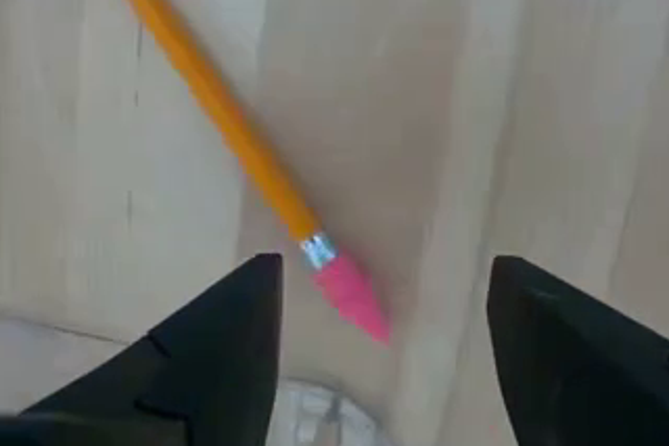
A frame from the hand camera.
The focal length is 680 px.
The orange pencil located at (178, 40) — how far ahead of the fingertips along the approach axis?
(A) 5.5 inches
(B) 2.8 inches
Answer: (B)
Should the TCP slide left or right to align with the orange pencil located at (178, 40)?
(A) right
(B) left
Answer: (B)
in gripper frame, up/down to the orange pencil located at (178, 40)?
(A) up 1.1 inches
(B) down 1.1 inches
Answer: (A)
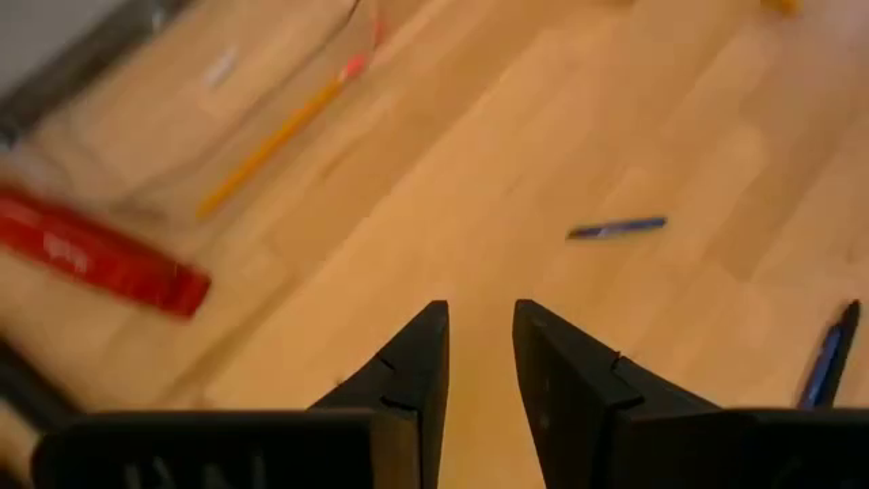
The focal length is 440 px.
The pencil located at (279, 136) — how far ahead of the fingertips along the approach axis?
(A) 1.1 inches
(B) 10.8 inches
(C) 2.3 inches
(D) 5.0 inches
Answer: (B)
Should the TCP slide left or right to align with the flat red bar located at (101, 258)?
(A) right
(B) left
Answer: (B)
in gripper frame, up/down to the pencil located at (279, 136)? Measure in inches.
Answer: up 0.8 inches
